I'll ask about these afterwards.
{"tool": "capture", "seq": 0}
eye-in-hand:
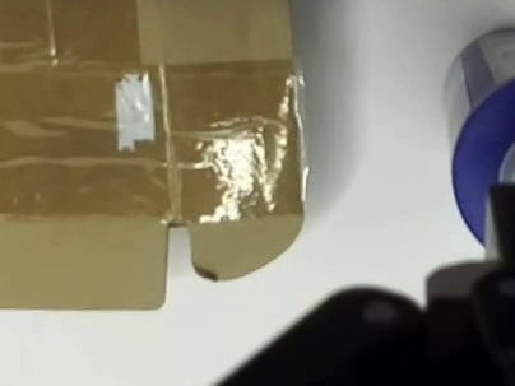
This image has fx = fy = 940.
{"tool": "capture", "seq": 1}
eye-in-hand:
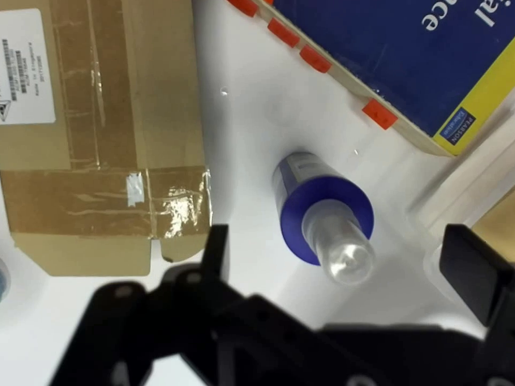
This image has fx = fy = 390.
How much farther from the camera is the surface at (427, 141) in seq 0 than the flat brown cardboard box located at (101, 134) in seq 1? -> 8.2 centimetres
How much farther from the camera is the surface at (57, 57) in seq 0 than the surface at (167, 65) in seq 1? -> 4.3 centimetres
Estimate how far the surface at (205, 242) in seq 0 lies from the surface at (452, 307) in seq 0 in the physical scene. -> About 19.4 centimetres
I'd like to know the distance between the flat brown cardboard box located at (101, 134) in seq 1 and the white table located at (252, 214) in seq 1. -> About 14.3 centimetres
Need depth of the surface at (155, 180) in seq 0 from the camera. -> About 31.1 centimetres
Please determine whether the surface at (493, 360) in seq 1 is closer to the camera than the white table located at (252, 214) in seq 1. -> Yes
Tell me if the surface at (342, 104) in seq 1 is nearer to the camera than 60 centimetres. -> Yes
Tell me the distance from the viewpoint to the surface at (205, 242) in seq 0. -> About 31.9 centimetres
